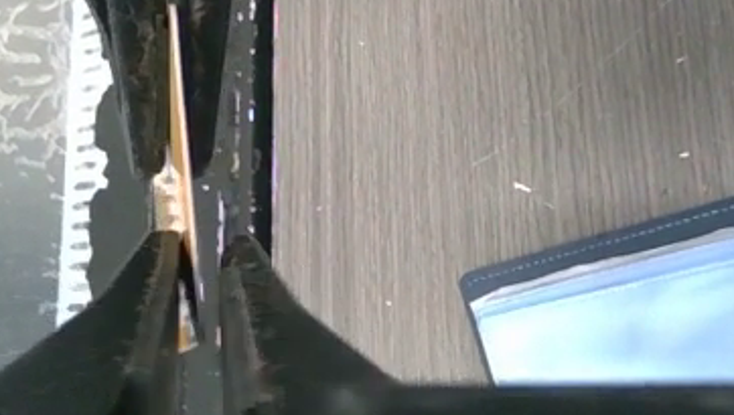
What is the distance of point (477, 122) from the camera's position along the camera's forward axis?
1.198 feet

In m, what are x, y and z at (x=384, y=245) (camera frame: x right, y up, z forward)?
(0.006, -0.016, 0.377)

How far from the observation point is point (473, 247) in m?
0.359

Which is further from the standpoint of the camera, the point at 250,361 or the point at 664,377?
the point at 664,377

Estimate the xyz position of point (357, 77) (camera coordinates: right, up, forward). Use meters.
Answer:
(-0.005, 0.058, 0.394)

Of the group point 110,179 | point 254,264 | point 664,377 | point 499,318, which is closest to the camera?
point 254,264

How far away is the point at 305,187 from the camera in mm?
399

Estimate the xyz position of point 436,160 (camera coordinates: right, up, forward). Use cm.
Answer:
(2.7, 2.0, 37.1)

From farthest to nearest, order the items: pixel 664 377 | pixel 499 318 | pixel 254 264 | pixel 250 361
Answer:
pixel 499 318 > pixel 664 377 > pixel 254 264 > pixel 250 361

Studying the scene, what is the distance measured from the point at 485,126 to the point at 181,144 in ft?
0.774

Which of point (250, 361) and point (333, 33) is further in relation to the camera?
point (333, 33)

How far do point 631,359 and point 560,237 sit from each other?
5.1 centimetres

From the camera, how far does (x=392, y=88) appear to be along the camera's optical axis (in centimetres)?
38.5

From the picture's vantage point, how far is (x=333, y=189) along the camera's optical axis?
1.287ft

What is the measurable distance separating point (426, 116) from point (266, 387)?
30.0 centimetres

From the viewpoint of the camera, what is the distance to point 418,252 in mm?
370

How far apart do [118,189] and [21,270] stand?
8.3cm

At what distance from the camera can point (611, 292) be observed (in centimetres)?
32.1

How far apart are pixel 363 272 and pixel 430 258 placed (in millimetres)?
30

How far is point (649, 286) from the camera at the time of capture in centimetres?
31.5

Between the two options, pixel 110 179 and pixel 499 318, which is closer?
pixel 499 318

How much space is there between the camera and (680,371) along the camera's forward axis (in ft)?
1.018

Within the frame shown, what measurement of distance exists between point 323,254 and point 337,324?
31 millimetres
